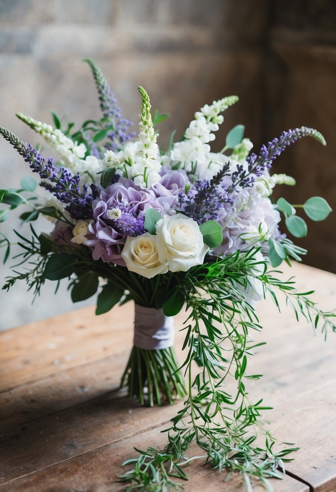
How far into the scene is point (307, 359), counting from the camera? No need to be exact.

The depth is 123 cm.

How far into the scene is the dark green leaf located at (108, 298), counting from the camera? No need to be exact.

The depth is 107 cm.

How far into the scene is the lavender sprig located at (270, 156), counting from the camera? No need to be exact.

The depth is 100 cm.

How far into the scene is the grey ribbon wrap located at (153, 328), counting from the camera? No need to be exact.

The depth is 109 cm.

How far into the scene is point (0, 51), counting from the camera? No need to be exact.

The depth is 139 cm.

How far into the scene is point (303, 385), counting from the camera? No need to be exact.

The depth is 116 cm.

